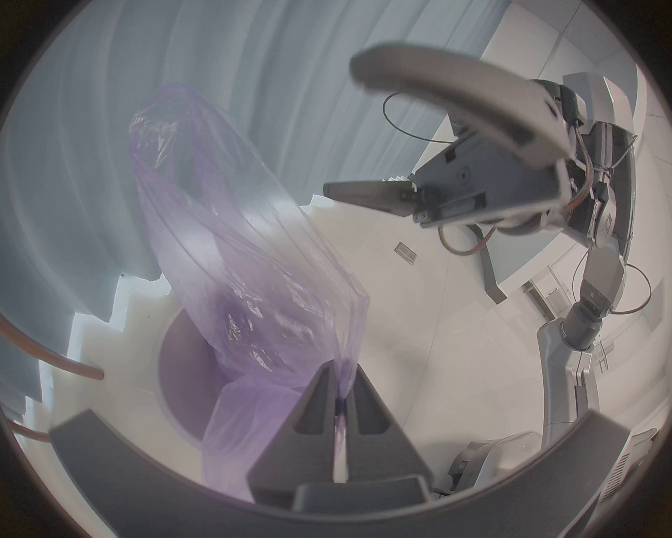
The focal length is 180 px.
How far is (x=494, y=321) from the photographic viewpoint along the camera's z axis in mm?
842

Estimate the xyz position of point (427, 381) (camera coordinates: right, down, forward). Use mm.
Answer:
(294, 360, 485)

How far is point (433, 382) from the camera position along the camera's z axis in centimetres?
49.0

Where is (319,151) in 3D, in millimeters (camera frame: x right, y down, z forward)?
(-59, -427, 585)

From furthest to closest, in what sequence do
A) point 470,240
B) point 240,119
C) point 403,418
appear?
point 470,240
point 403,418
point 240,119

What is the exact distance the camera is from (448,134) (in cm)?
136.6

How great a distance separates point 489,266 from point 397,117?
1244 mm

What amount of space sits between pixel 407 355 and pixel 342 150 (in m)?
0.815

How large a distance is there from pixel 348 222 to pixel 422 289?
18.22 inches

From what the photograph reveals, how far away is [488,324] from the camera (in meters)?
0.798

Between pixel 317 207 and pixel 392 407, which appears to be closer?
pixel 392 407

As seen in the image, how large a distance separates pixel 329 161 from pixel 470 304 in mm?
1008

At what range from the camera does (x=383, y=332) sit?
551 mm

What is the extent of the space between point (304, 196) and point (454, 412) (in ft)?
3.259

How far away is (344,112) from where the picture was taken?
503mm

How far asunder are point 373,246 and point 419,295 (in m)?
0.296

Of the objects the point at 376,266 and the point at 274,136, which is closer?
the point at 274,136

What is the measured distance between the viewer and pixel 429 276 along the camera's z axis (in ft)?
2.776

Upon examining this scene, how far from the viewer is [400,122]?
0.813 metres

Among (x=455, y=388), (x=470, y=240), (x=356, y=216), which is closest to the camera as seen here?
(x=455, y=388)

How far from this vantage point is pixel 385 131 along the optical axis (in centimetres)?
78.9

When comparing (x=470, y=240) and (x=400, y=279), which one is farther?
(x=470, y=240)

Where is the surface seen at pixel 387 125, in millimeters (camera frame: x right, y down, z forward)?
(267, -733, 755)
